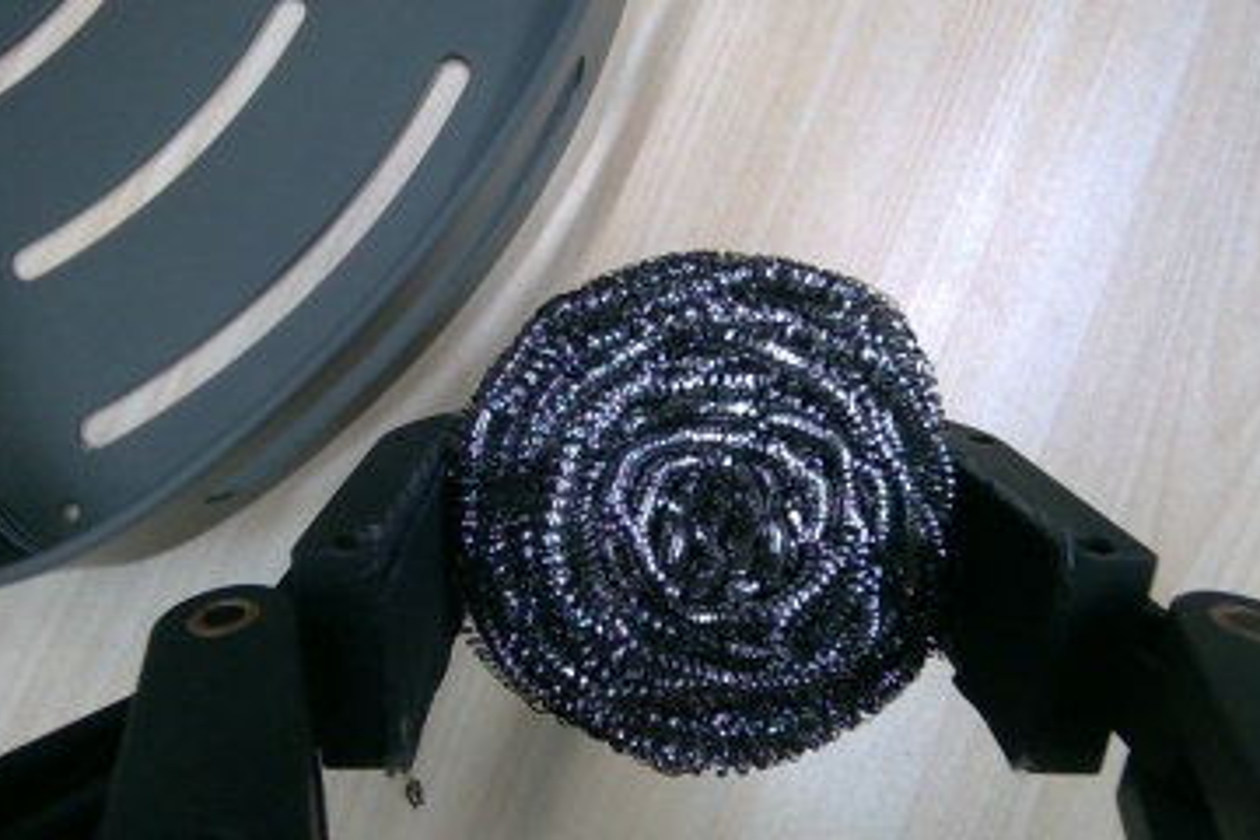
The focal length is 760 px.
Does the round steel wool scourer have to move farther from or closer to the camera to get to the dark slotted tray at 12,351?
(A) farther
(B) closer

A

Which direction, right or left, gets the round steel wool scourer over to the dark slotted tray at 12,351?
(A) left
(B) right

A

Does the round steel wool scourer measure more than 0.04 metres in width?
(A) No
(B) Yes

B

